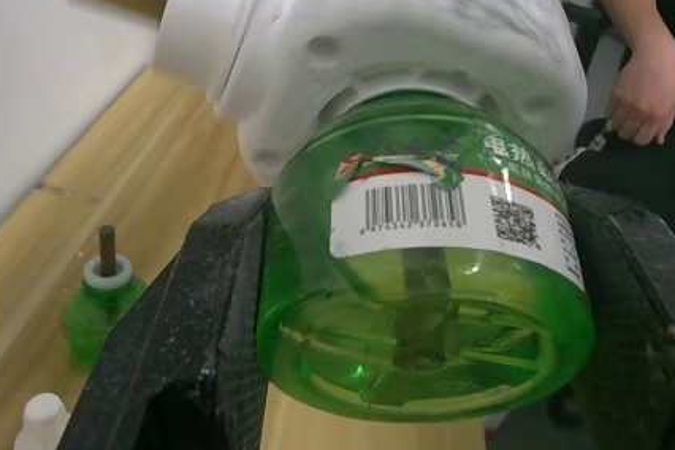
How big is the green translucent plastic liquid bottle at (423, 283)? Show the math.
Actual span ≈ 4.4 cm
Opposite edges: (416, 93), (428, 419)
Span in pixels = √((428 - 416)² + (419 - 93)²) = 326 px
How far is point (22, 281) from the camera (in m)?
0.343
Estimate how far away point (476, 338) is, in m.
0.070
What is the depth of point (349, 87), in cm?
9.2
